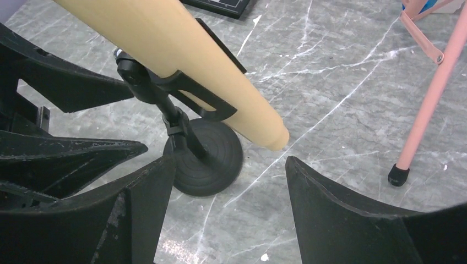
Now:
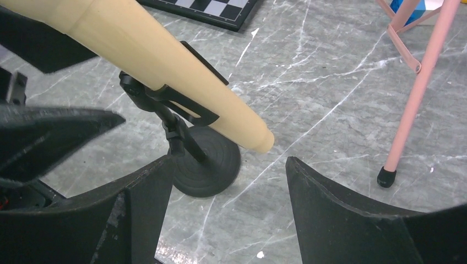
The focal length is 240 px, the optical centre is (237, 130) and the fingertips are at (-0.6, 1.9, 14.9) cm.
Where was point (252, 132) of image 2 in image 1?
[268, 128]
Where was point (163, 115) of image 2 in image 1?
[165, 108]
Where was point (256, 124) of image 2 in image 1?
[273, 118]
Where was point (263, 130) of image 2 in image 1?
[279, 125]
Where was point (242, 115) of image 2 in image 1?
[259, 109]
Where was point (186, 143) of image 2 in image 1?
[188, 140]
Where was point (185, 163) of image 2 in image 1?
[183, 160]
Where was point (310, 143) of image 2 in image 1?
[316, 139]
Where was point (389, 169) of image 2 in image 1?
[402, 167]
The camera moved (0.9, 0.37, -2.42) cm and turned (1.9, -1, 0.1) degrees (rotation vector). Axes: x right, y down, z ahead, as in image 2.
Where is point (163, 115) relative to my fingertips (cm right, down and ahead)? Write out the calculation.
In image 1: (165, 108)
Lens distortion: small
With the camera's turn undone = (165, 108) rotated by (-1.9, 1, -0.1) degrees = (170, 116)
Parallax in x = 170 - 163 = 7 px, too small to triangulate
Depth: about 21.3 cm
Right of the camera = (x - centre x) * depth / focal length = (163 - 237) * 21.3 / 240 = -6.6 cm
Down from the camera = (y - centre y) * depth / focal length = (115 - 130) * 21.3 / 240 = -1.3 cm
Offset = (right, down, depth) - fingertips = (-6.6, -1.3, 21.3) - (-0.6, 1.9, 14.9) = (-6.0, -3.2, 6.4) cm
If I closed now, would that point be between the fingertips? no
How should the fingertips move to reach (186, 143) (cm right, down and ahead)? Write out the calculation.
In image 1: (188, 140)
Lens distortion: small
With the camera's turn undone = (188, 140) rotated by (-1.9, 1, -0.1) degrees = (192, 148)
Parallax in x = 192 - 186 = 6 px, too small to triangulate
Depth: about 29.8 cm
Right of the camera = (x - centre x) * depth / focal length = (186 - 237) * 29.8 / 240 = -6.3 cm
Down from the camera = (y - centre y) * depth / focal length = (143 - 130) * 29.8 / 240 = 1.6 cm
Offset = (right, down, depth) - fingertips = (-6.3, 1.6, 29.8) - (-0.6, 1.9, 14.9) = (-5.7, -0.3, 14.9) cm
If I closed now, would that point be between the fingertips? no
